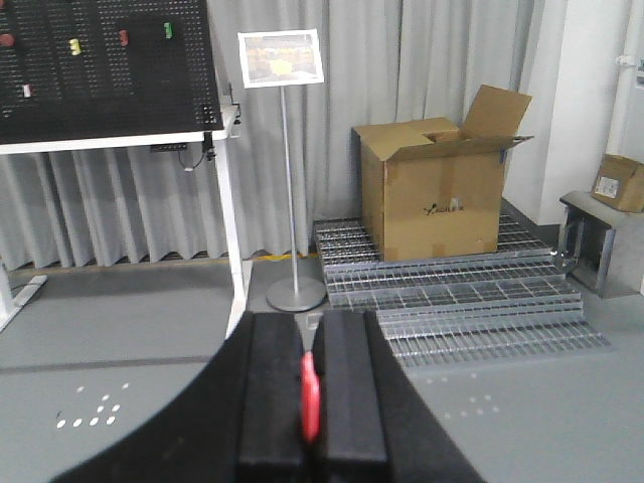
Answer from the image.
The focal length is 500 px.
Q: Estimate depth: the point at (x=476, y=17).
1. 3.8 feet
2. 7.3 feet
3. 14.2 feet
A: 2
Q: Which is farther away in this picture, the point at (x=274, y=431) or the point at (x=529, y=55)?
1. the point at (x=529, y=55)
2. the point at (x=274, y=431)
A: 1
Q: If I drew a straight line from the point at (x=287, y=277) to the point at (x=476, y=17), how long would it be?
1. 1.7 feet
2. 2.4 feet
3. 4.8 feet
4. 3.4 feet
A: 3
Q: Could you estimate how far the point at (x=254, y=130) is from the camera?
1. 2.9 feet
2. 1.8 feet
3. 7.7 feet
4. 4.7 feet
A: 3
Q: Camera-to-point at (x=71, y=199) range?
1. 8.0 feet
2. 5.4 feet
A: 1
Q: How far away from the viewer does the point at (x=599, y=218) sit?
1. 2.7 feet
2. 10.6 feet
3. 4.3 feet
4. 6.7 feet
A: 4
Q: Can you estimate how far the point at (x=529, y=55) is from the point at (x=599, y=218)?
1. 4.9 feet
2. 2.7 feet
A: 2
